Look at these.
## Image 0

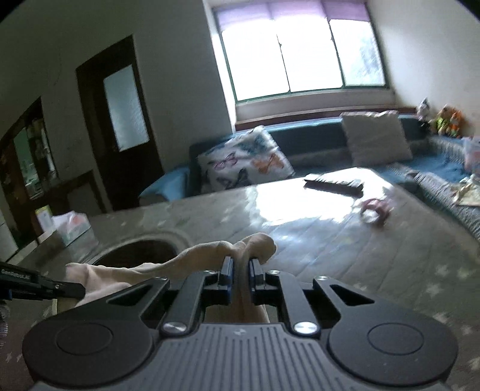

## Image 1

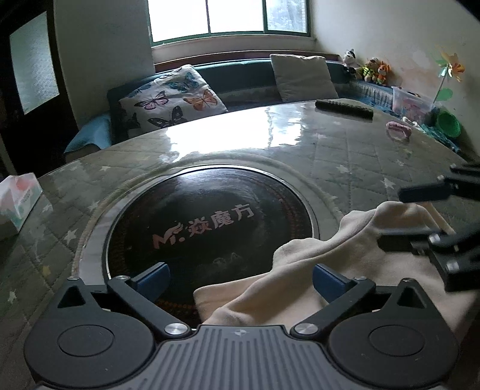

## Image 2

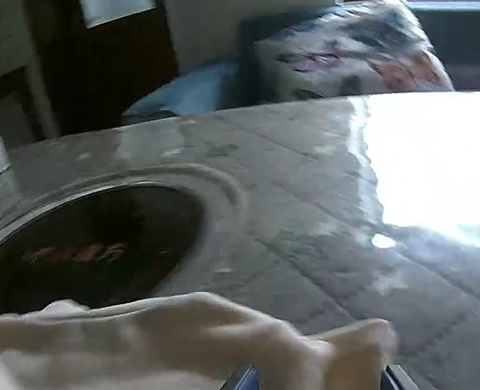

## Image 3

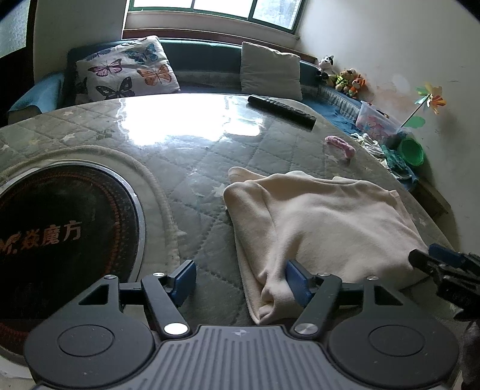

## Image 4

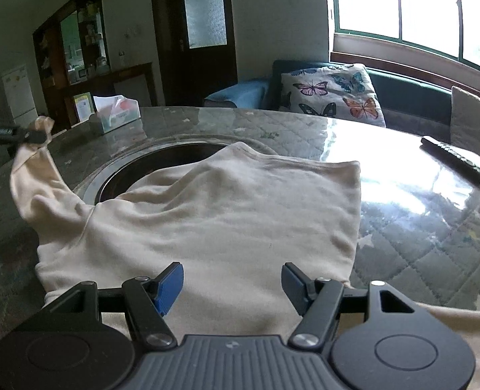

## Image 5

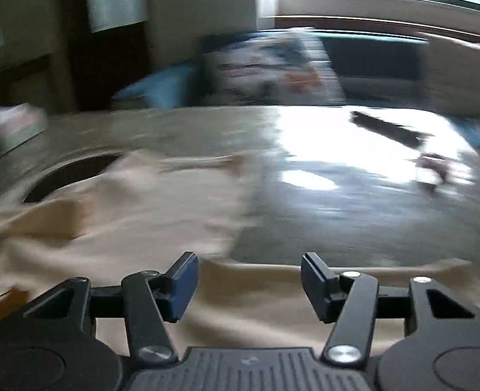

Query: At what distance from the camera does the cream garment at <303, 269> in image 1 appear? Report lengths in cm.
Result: 16cm
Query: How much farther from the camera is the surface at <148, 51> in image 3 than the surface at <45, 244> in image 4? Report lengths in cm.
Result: 89cm
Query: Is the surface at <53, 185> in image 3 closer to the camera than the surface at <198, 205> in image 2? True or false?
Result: true
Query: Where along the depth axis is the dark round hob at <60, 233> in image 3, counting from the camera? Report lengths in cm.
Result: 16cm
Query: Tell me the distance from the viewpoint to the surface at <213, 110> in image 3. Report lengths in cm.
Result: 40cm
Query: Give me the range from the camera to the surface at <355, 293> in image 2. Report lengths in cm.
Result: 23cm
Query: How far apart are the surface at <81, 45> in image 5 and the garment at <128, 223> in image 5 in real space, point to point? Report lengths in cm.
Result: 263cm
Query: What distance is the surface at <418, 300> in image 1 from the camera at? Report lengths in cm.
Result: 6cm
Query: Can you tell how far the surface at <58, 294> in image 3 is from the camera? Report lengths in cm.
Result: 13cm
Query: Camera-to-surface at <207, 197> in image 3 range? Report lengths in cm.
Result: 23cm
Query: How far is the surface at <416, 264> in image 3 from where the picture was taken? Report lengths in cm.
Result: 19cm
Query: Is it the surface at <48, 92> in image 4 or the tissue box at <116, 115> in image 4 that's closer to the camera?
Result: the tissue box at <116, 115> in image 4
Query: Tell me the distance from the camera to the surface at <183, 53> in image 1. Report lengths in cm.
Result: 189cm
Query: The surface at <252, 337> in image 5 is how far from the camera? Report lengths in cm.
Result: 20cm
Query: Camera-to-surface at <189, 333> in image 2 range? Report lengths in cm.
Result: 18cm
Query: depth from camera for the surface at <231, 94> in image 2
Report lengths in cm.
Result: 175cm
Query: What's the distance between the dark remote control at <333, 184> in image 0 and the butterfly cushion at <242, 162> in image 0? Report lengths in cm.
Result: 116cm
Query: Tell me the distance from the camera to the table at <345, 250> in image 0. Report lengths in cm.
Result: 30cm
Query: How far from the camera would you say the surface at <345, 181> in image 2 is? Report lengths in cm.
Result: 36cm
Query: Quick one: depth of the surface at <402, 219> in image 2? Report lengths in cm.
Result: 29cm
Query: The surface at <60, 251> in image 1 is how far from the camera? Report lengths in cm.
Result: 21cm
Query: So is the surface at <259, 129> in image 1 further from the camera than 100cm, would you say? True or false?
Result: false
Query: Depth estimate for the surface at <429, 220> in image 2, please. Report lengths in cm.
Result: 28cm
